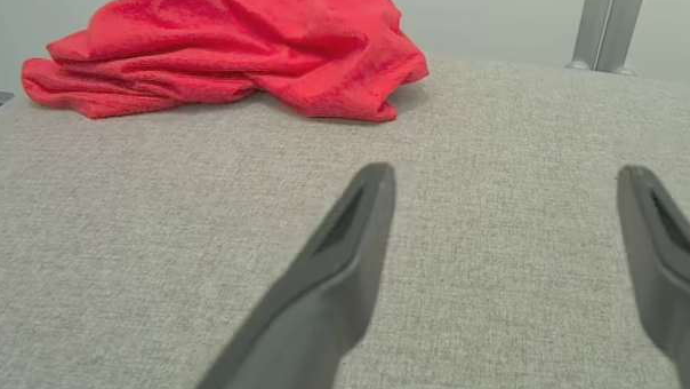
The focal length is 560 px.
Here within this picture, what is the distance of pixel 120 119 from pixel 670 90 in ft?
1.221

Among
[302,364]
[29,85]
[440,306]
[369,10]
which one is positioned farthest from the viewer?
[29,85]

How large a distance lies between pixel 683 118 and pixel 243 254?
0.288 m

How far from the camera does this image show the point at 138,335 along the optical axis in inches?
9.23

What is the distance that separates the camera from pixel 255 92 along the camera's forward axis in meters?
0.371

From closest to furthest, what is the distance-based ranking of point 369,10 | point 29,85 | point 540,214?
point 540,214 → point 369,10 → point 29,85

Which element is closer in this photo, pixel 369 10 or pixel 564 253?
pixel 564 253

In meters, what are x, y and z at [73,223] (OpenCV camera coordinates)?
(-0.119, 0.012, 0.288)

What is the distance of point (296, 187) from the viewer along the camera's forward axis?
0.959 feet

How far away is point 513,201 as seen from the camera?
0.272 meters

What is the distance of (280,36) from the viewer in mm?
362

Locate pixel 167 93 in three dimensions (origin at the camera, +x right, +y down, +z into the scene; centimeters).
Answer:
(-9.9, -5.9, 35.0)

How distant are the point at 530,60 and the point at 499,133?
44.9 cm

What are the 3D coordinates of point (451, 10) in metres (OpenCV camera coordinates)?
(0.136, -0.239, 0.706)

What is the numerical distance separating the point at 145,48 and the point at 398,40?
0.146 metres

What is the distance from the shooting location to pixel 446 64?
1.349ft

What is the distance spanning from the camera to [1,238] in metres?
0.285

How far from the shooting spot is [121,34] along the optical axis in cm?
35.3

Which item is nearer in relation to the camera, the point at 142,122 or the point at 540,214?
the point at 540,214

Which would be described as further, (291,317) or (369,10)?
(369,10)

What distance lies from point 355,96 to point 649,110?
0.663 feet

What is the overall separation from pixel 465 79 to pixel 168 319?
0.814 ft

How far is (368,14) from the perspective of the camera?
0.336 meters
